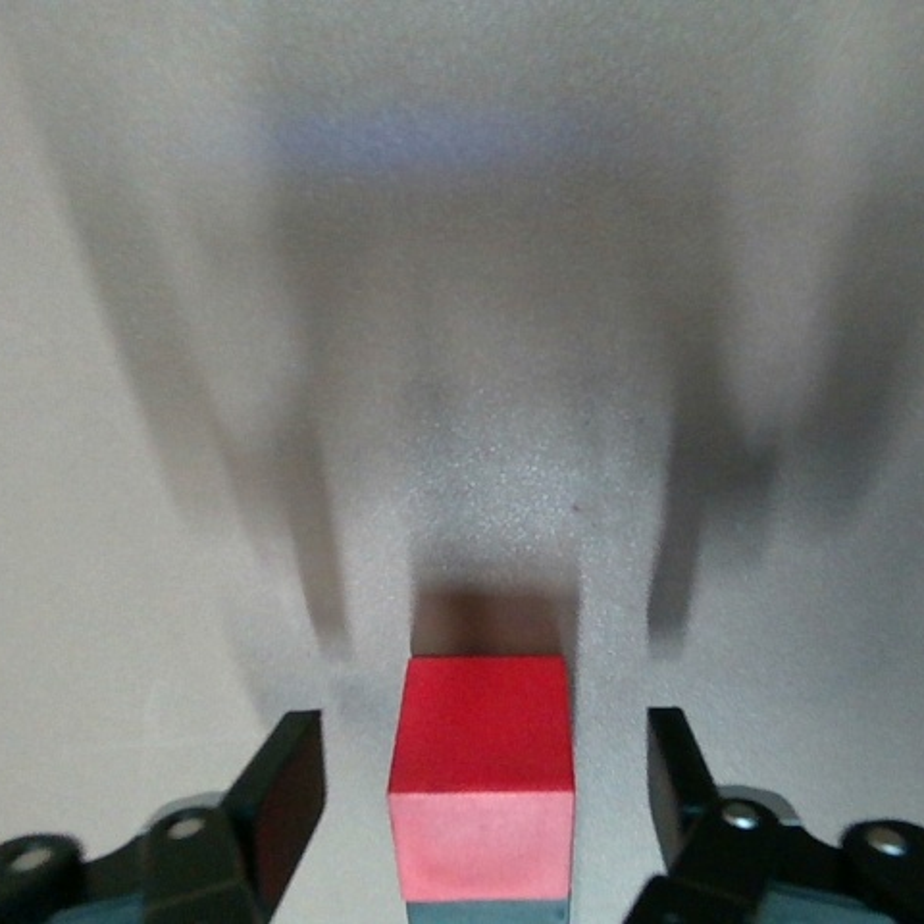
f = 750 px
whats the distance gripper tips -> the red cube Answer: 29mm.
